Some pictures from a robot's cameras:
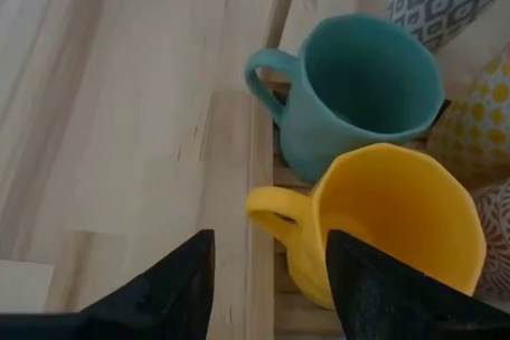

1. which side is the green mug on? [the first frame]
right
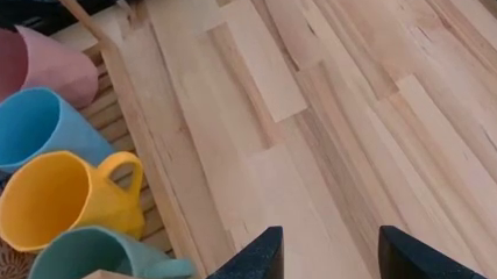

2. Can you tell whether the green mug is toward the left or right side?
left
